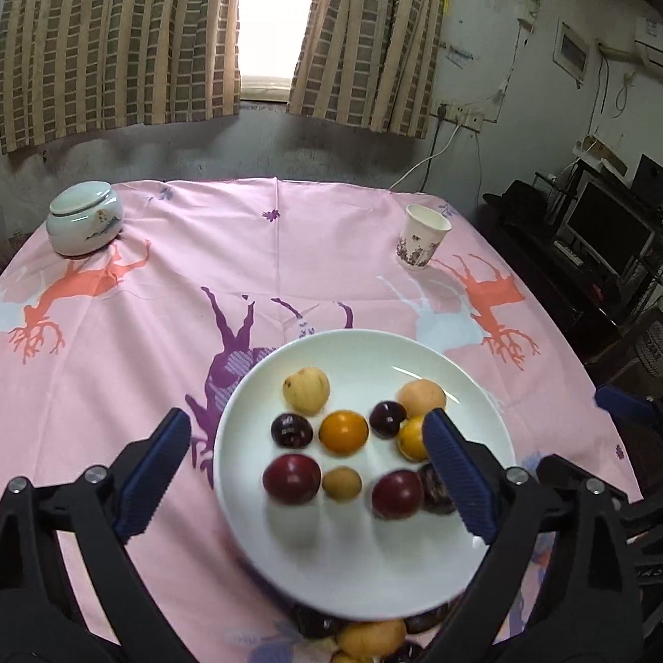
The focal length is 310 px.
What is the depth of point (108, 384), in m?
0.256
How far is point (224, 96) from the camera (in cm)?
75.7
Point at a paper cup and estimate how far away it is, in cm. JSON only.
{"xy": [422, 244], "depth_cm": 41.9}
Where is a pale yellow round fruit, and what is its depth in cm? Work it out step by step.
Pixel: (306, 390)
Endpoints: (290, 407), (324, 373)
Size in pixels = sqrt((324 - 290)^2 + (407 - 373)^2) = 48 px
Actual size: about 3.9 cm
Distance from the camera = focal length * actual size / size in pixels = 310 * 3.9 / 48 = 25.2 cm
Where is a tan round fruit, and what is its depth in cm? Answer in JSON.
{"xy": [422, 397], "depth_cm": 25.8}
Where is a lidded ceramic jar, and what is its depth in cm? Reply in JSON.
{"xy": [84, 218], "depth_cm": 35.4}
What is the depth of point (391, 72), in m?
0.662
